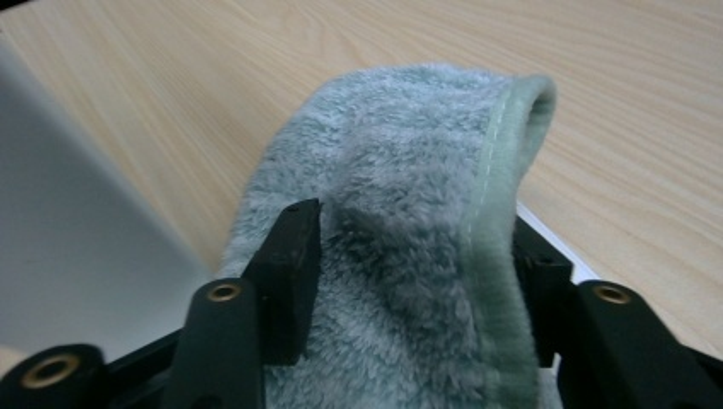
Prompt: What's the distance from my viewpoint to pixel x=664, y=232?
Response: 15.0 centimeters

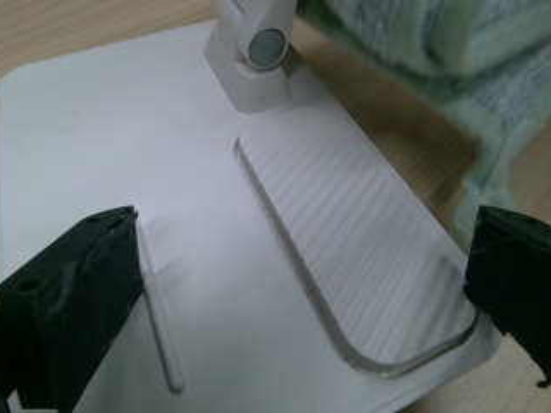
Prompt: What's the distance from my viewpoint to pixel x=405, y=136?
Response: 16.1 centimeters

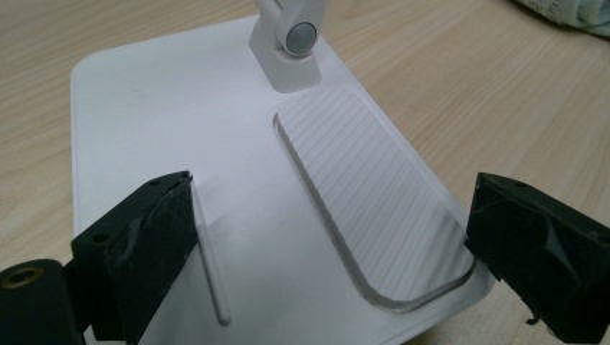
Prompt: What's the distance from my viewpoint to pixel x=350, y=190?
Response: 11.3 centimeters

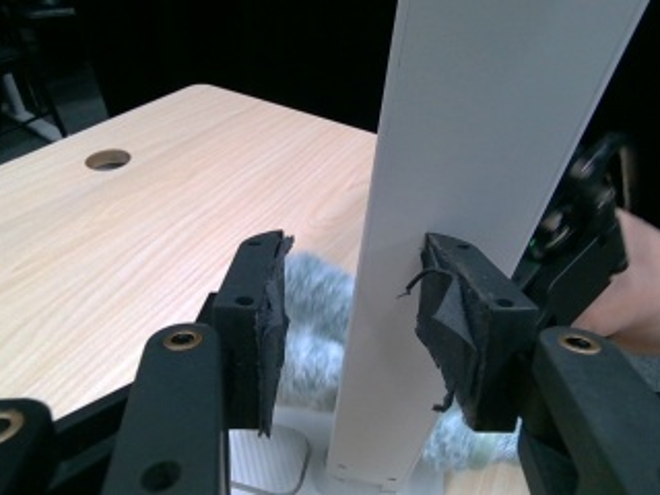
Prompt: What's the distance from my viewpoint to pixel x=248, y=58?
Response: 103.2 centimeters

